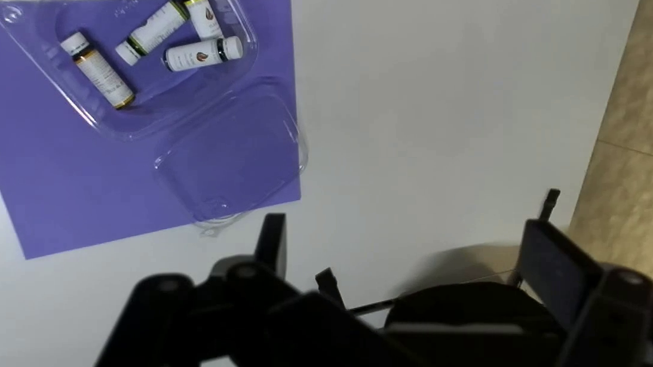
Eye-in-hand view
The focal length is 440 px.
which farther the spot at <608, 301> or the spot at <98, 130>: the spot at <98, 130>
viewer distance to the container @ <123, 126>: 0.474m
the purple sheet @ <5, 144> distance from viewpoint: 0.433m
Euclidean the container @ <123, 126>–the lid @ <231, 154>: 0.124m
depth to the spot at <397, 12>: 0.570m
